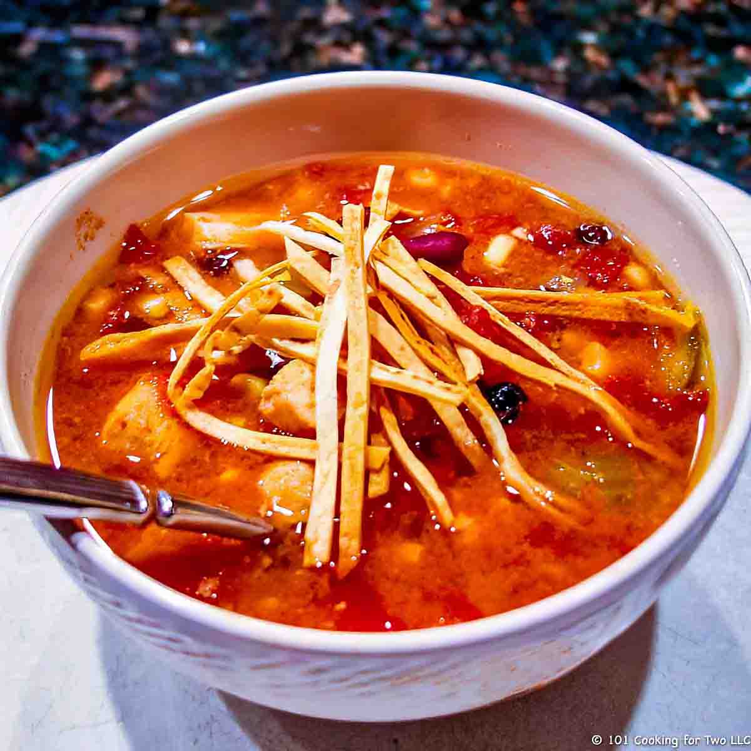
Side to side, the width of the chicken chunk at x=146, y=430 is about 1.5 cm.
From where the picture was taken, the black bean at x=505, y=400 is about 24.4 cm away.
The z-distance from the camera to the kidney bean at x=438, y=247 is 26.5 cm.
